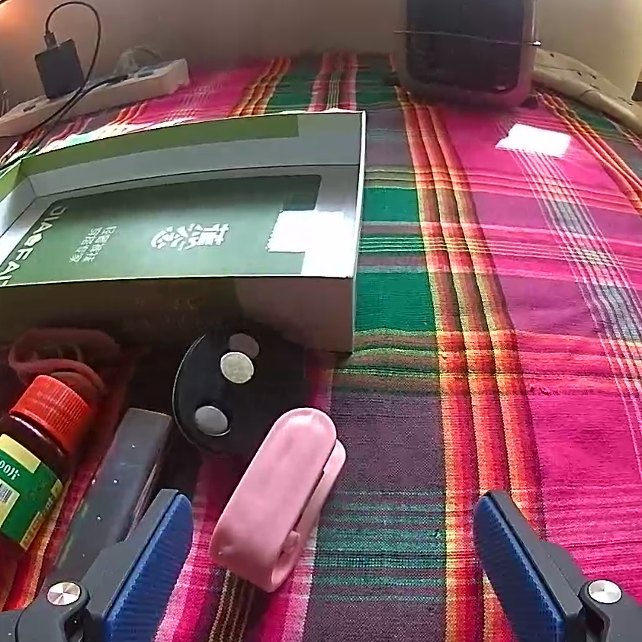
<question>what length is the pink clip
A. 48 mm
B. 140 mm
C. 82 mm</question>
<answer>A</answer>
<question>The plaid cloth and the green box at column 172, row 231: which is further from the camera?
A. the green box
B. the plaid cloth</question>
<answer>A</answer>
